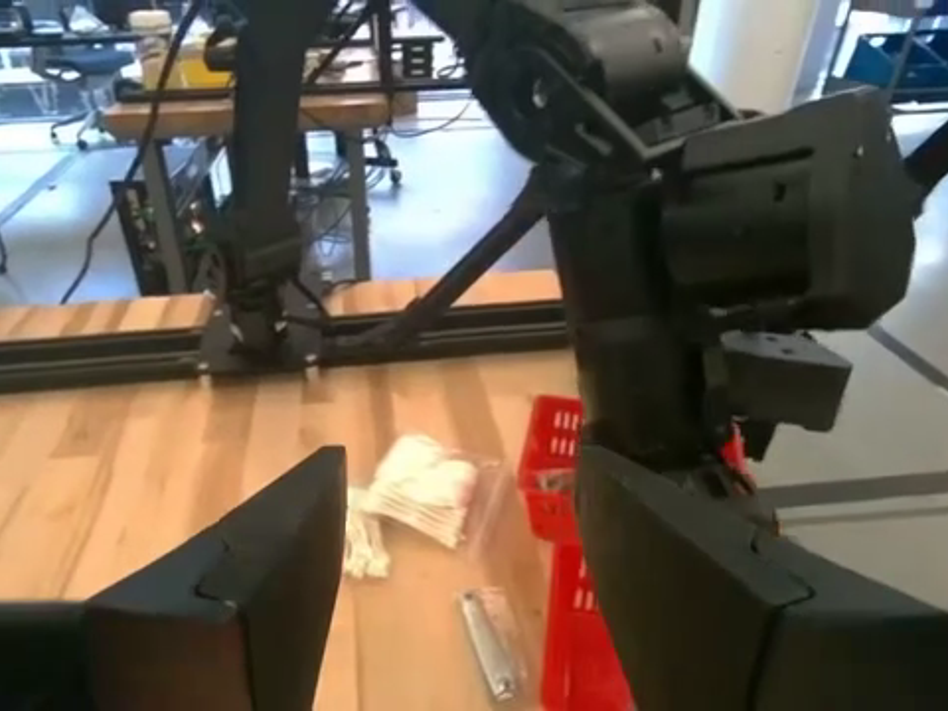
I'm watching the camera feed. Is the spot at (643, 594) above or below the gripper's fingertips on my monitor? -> below
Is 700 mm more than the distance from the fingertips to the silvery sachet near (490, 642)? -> yep
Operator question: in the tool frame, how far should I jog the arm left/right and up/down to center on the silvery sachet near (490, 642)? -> right: 37 mm / down: 243 mm
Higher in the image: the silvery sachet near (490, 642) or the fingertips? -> the fingertips
